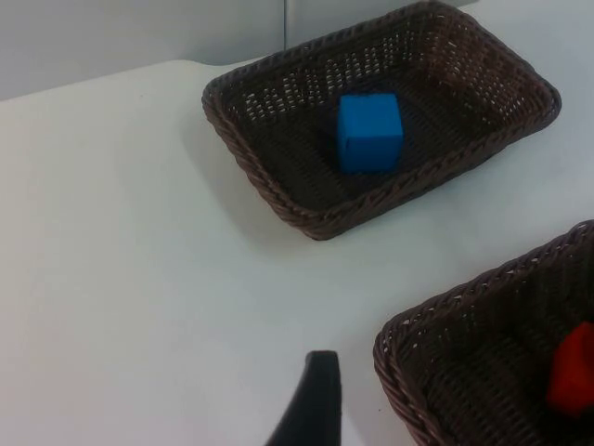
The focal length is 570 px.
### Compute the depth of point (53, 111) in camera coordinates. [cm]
That's 59.4 cm.

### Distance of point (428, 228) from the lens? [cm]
52.0 cm.

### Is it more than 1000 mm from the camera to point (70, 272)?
no

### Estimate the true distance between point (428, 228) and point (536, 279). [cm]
About 11.4 cm.

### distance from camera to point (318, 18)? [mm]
676 mm or so.

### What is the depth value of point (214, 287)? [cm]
About 48.0 cm.

